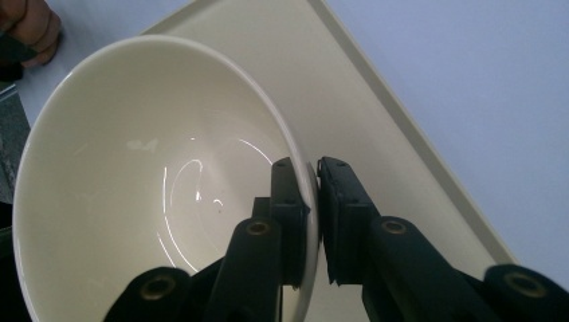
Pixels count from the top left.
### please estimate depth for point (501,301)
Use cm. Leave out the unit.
5.1

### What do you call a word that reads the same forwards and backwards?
A word that reads the same in both directions is called a palindrome.

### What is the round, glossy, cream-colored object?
It is a bowl.

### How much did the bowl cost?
Can't tell from the photo.

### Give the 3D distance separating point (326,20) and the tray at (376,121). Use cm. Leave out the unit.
9.8

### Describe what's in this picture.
A black gripper is holding the rim of a shiny cream bowl over a beige tray on a pale surface, with part of a person's hand visible in the top left corner.

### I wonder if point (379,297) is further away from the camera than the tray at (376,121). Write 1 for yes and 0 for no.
0

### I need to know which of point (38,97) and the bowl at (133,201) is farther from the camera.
point (38,97)

